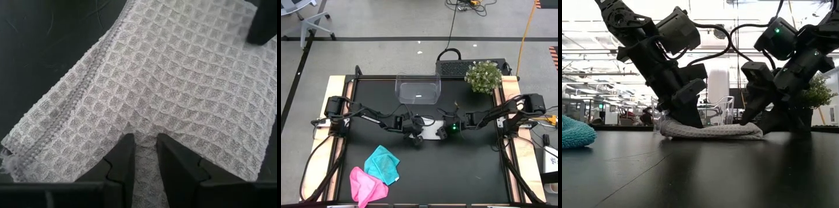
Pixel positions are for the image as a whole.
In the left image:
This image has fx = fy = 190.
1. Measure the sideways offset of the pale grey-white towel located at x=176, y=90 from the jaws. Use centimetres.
1.9 centimetres to the right
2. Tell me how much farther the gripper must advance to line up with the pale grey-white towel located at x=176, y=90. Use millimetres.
about 22 millimetres
